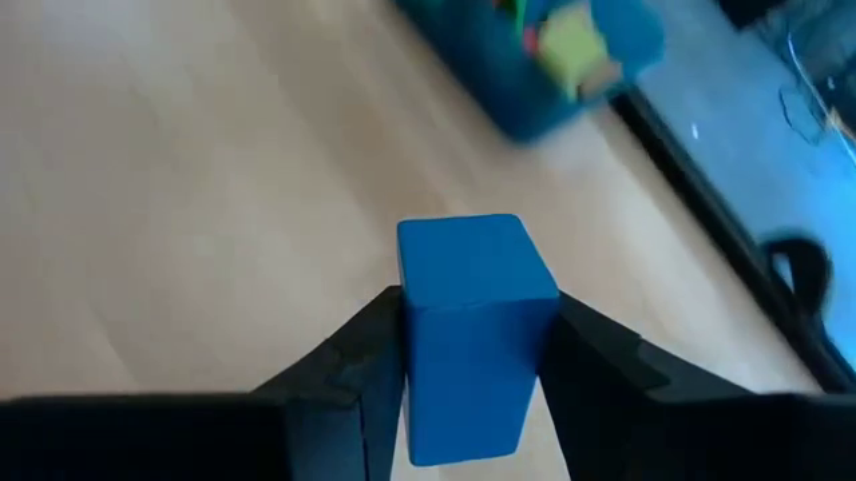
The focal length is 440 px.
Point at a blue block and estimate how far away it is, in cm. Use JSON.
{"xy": [476, 279], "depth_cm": 8.9}
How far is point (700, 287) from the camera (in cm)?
33.9
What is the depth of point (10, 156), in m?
0.208
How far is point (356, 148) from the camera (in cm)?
27.5
